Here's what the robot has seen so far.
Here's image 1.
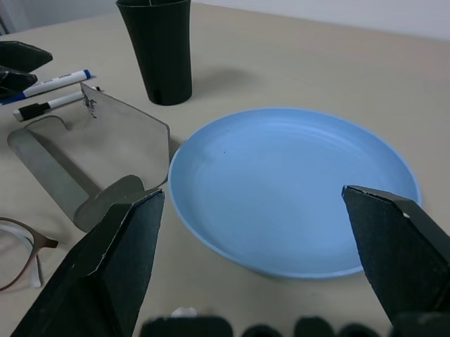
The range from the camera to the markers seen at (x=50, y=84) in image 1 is 402 mm.
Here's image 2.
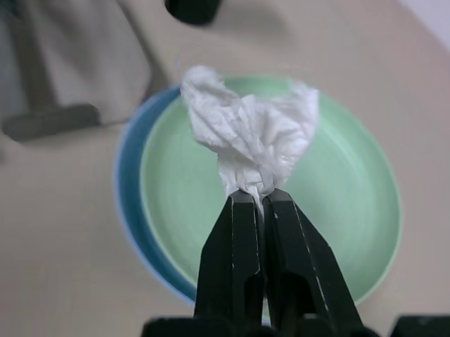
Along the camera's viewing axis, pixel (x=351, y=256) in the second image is 211 mm out.
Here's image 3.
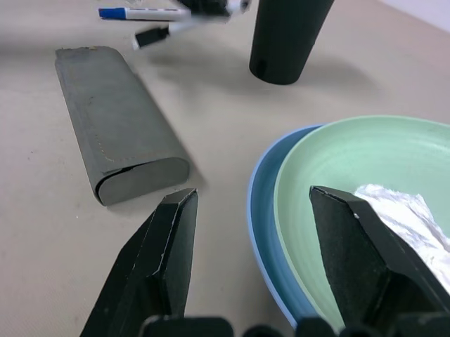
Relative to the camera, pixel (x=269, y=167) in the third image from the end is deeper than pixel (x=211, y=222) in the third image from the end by 50 mm.
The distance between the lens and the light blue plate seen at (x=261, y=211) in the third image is 151 mm.
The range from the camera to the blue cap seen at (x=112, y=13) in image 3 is 224 mm.
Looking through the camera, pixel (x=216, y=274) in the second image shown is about 62 mm away.
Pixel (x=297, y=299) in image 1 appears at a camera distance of 163 mm.
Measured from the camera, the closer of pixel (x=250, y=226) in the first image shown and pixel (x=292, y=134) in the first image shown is pixel (x=250, y=226) in the first image shown.
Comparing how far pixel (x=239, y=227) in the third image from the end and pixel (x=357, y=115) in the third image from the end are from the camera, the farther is pixel (x=357, y=115) in the third image from the end.
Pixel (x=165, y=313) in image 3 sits 66 mm from the camera.
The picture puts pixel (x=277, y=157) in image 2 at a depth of 103 mm.
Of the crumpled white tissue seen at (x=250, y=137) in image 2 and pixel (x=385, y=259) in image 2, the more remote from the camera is pixel (x=385, y=259) in image 2.
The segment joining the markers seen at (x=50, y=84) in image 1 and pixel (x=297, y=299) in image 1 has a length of 427 mm.
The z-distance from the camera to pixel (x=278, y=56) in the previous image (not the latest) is 321 mm.
